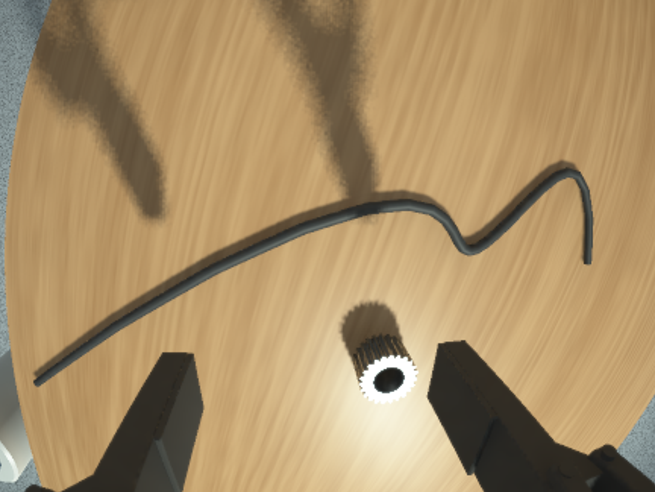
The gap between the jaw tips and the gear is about 75 millimetres.
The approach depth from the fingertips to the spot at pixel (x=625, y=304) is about 56 millimetres.
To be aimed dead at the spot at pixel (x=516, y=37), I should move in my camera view up.
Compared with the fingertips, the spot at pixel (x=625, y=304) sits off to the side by 234 millimetres right.
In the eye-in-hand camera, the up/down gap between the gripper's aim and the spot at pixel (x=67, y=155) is 79 millimetres up.
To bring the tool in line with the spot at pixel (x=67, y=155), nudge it left.
